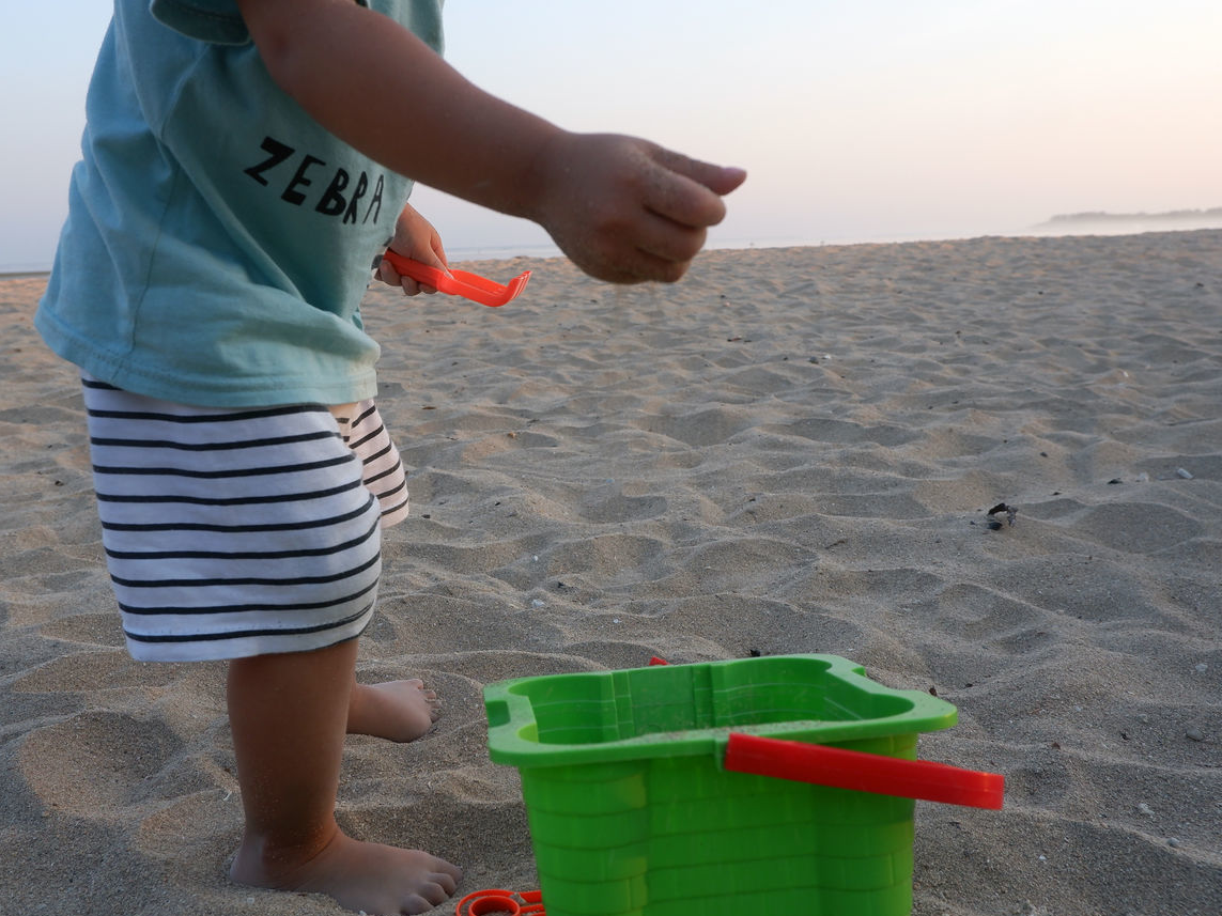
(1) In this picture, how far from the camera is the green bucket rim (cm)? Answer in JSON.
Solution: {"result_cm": 63.0}
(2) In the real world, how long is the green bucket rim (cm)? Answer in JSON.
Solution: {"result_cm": 19.1}
